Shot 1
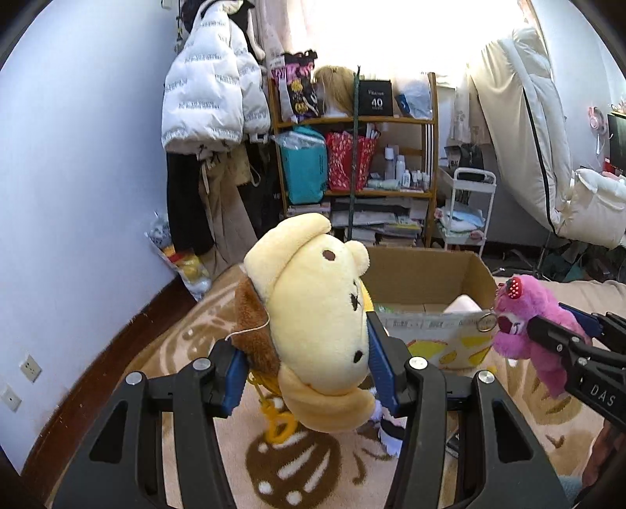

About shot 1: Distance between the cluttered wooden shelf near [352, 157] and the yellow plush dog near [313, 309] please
90.5 centimeters
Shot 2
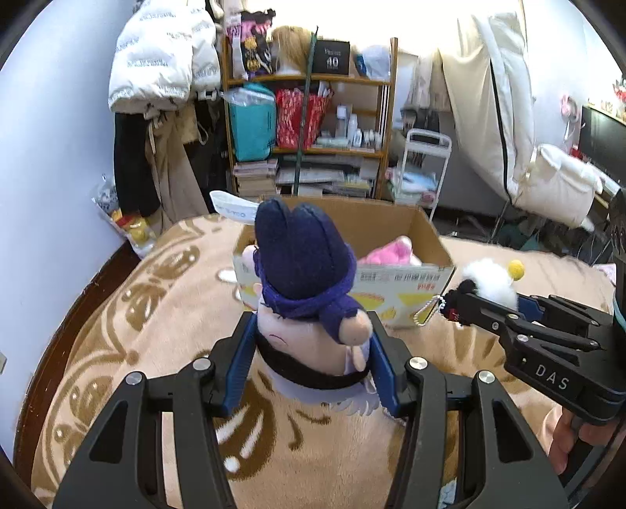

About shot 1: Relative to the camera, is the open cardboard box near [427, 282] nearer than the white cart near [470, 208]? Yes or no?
yes
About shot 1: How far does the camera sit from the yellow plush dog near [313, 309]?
9.5 centimeters
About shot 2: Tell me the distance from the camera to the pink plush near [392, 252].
27.9 centimeters
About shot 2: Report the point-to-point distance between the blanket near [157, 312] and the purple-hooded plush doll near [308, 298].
32.8 centimeters
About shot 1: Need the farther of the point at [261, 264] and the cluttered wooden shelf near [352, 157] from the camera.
the cluttered wooden shelf near [352, 157]
